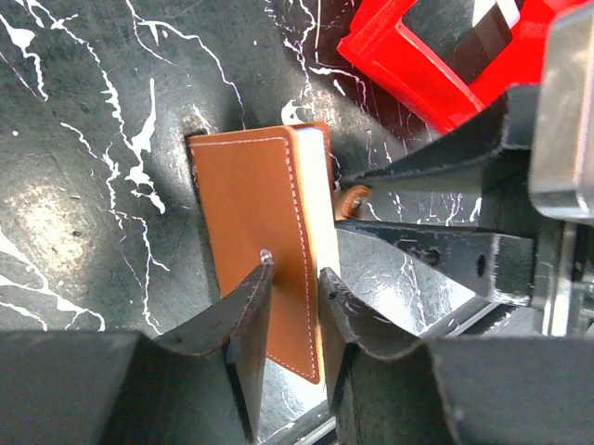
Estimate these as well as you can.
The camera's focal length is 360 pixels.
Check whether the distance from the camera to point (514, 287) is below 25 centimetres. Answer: yes
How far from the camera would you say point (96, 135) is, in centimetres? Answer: roughly 16.6 centimetres
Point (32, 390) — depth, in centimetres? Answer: roughly 3.1 centimetres
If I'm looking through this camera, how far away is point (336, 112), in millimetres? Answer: roughly 214 millimetres
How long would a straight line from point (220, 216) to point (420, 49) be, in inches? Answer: roughly 5.0 inches
